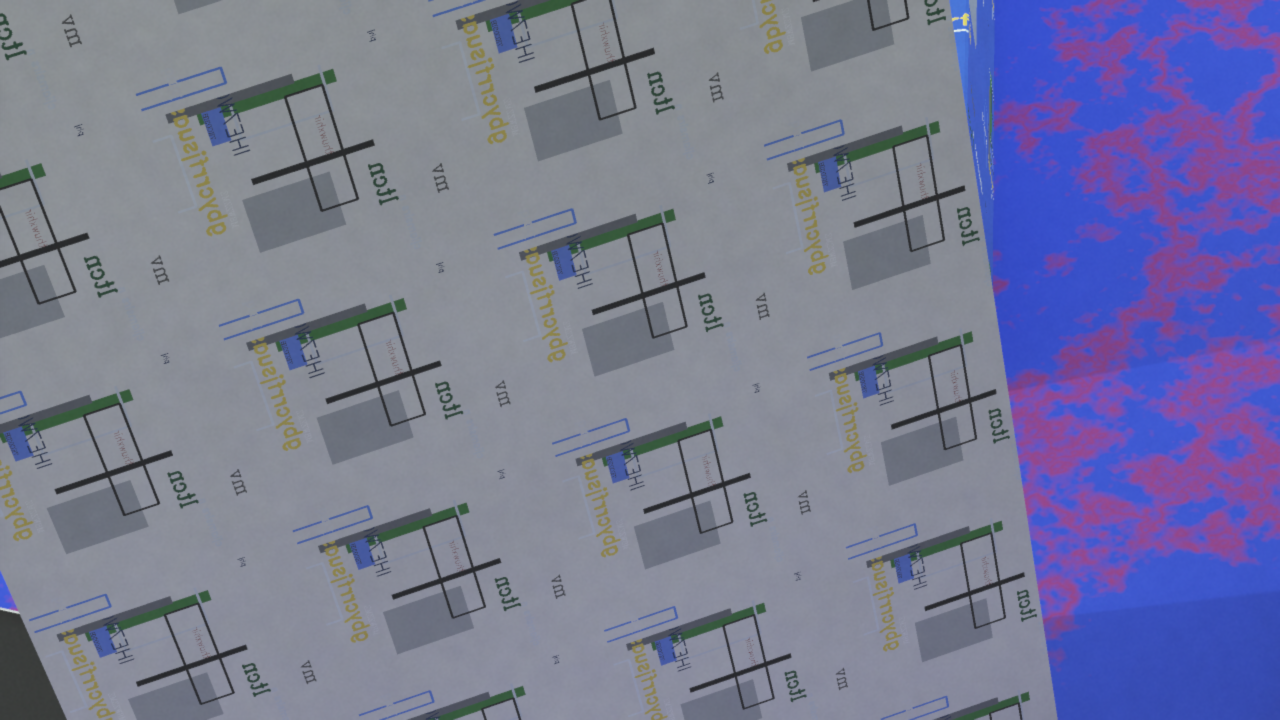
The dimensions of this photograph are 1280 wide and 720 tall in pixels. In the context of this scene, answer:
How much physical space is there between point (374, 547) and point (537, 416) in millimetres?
42

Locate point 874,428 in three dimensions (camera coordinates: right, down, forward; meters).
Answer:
(0.048, 0.014, 0.649)

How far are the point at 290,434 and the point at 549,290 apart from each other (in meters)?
0.056

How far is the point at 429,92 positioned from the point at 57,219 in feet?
0.228

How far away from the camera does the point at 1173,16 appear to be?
94.0 centimetres

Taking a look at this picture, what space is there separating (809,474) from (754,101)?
94 millimetres

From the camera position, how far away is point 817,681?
689 mm

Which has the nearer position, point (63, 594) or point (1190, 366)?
point (63, 594)

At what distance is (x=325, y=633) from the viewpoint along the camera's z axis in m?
0.641

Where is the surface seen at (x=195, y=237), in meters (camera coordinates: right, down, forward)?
(-0.080, -0.022, 0.576)

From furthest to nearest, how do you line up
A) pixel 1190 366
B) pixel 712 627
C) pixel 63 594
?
pixel 1190 366 > pixel 712 627 > pixel 63 594

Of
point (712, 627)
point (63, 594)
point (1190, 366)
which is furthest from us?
point (1190, 366)

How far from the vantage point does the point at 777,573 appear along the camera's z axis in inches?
26.23

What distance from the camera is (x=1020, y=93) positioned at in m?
0.926

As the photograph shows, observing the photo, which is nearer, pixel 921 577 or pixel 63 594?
pixel 63 594

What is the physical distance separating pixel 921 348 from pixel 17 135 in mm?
189

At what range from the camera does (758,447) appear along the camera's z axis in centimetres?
64.4

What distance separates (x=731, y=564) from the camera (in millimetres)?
661

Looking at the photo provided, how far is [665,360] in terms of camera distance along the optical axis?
0.623 metres

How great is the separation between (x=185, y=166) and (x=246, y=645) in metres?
0.116

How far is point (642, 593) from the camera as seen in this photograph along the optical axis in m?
0.659

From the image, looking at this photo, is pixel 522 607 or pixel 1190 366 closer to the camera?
pixel 522 607

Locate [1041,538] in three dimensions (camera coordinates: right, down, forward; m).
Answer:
(0.099, 0.044, 0.789)
